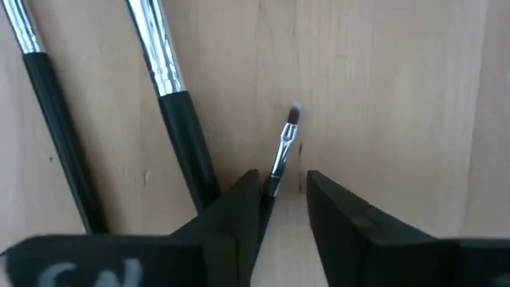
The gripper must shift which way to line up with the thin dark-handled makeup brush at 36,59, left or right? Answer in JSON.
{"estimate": "left"}
